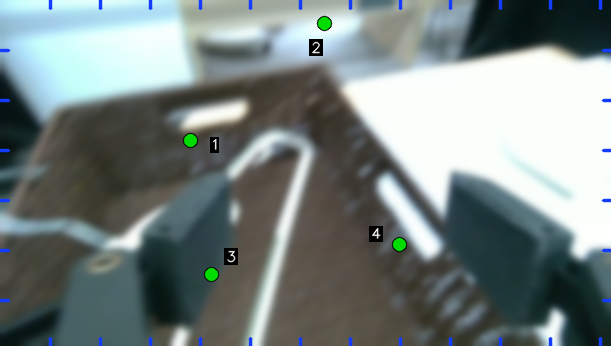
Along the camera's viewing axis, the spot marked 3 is 3.3 inches out.
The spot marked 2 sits 85.5 inches from the camera.
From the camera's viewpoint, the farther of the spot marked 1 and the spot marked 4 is the spot marked 1.
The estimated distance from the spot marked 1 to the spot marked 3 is 11.2 inches.
